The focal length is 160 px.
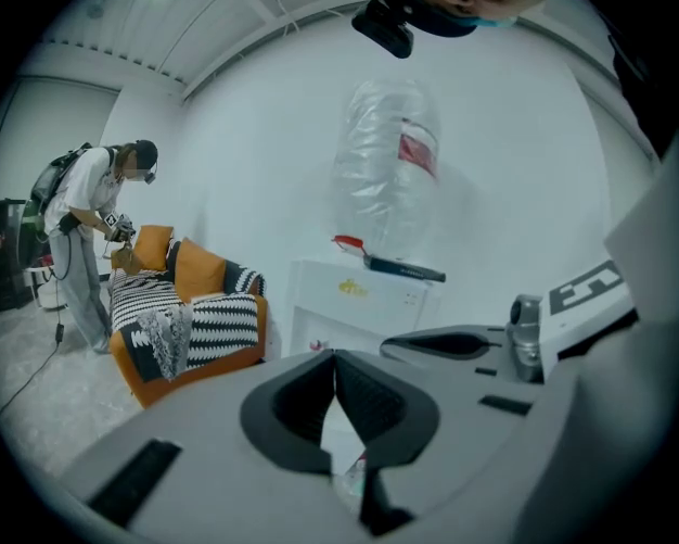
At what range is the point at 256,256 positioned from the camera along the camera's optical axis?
2.669ft

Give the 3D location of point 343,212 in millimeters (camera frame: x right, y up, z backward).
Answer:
(8, 128, -338)

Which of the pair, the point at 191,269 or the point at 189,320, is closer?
the point at 189,320

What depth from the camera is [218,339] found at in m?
0.509

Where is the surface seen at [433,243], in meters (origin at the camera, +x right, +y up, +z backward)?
(0.315, 0.094, -0.502)

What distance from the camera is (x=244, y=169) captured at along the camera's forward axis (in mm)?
804

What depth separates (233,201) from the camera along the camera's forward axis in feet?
2.796

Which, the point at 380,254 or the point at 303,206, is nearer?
the point at 380,254

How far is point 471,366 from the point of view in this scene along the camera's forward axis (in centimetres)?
8.2

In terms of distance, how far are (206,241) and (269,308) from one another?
0.759m

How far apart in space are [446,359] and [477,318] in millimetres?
549

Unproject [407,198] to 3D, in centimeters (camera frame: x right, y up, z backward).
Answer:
(13.1, 14.2, -28.5)

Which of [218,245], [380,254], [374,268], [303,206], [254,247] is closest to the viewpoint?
[374,268]

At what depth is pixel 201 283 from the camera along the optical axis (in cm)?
71.1

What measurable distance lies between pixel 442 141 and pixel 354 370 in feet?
2.423

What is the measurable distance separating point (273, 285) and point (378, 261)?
0.647m

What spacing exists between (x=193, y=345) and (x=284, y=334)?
38.5 cm

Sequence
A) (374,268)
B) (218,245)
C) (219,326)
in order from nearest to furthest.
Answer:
(374,268)
(219,326)
(218,245)

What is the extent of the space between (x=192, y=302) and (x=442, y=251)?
979 mm

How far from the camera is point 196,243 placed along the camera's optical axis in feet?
3.474

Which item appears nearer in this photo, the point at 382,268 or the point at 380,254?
the point at 382,268

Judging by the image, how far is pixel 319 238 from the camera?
2.212ft

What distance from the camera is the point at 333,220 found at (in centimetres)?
37.1
